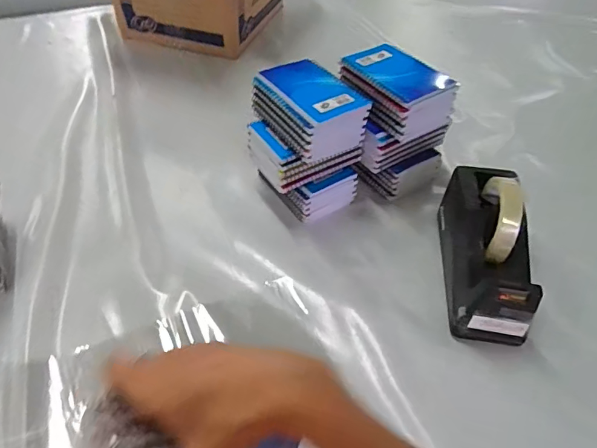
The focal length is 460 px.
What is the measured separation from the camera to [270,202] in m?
0.667

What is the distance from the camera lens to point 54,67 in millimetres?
935

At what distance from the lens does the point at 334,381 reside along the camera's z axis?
0.235m

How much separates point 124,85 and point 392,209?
1.933 ft

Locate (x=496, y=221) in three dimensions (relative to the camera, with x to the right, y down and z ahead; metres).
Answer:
(0.216, -0.003, 0.512)

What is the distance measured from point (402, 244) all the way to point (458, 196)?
9.5 cm

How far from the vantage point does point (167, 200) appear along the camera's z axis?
0.644 m

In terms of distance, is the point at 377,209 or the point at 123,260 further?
the point at 377,209

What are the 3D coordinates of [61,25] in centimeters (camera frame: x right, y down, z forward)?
(-56.3, -47.2, 105.2)

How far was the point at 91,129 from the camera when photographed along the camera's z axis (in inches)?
29.82

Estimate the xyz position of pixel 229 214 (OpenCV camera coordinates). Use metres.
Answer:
(-0.097, -0.014, 0.635)

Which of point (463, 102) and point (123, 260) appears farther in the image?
point (463, 102)

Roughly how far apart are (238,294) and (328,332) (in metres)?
0.115

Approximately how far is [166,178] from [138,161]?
6.3cm

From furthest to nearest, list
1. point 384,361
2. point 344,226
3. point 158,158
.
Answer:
point 158,158 > point 344,226 > point 384,361

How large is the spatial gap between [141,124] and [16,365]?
46.7cm

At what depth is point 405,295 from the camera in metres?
0.567

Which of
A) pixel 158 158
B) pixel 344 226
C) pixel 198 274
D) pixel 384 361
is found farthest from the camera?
pixel 158 158

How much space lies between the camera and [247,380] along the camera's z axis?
0.230 meters

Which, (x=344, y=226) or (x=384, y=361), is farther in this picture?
(x=344, y=226)

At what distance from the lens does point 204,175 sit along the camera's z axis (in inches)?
27.81

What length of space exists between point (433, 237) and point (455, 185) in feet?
0.265

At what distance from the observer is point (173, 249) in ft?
1.922
